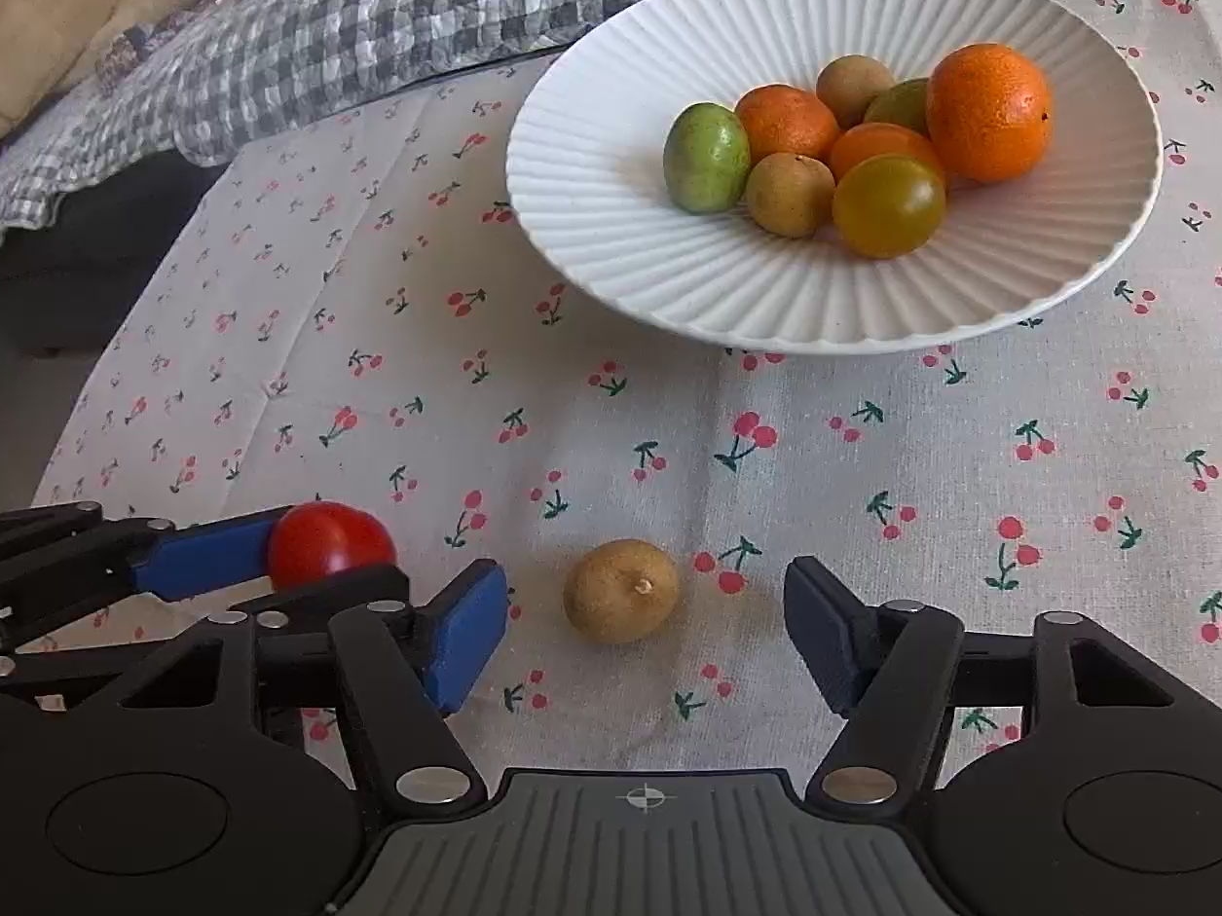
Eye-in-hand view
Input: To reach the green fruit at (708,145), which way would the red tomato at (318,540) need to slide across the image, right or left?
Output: right
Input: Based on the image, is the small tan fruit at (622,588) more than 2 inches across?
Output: no
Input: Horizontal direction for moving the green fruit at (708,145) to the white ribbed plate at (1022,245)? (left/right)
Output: right
